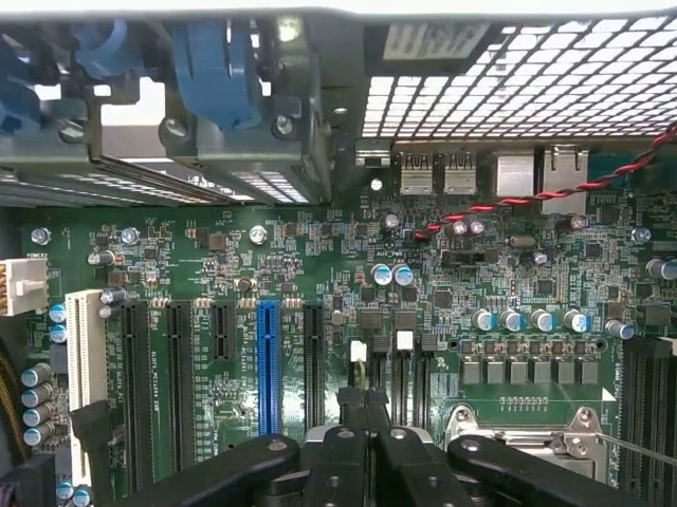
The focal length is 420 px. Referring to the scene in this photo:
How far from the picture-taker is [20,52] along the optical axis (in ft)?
0.230

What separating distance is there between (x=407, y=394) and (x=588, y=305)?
0.091m

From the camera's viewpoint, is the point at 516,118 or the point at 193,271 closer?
the point at 516,118

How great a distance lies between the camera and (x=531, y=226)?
0.609 feet

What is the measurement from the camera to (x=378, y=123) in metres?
0.130

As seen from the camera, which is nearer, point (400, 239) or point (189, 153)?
point (189, 153)

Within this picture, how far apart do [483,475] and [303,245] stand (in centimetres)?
12.2

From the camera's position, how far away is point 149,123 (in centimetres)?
8.1

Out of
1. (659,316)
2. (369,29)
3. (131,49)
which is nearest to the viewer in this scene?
(369,29)

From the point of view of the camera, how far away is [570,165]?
15.5 centimetres

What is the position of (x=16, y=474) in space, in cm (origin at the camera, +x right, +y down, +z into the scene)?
(-14.0, 9.5, 18.0)

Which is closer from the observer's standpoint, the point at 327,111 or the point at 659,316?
the point at 327,111

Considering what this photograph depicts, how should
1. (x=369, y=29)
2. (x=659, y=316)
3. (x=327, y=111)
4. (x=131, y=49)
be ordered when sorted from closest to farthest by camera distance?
(x=369, y=29) → (x=131, y=49) → (x=327, y=111) → (x=659, y=316)

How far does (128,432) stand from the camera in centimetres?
18.8

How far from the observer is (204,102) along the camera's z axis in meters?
0.066

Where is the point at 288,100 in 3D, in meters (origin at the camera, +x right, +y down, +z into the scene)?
(-0.009, -0.029, 0.076)

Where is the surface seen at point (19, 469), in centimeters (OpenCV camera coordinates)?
(-14.1, 9.4, 18.3)

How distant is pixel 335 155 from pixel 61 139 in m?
0.107

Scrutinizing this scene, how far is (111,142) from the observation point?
81 mm

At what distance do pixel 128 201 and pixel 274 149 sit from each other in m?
0.111

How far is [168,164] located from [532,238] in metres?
0.153

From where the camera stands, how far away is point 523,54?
0.081 m

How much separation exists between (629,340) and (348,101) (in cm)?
16.6
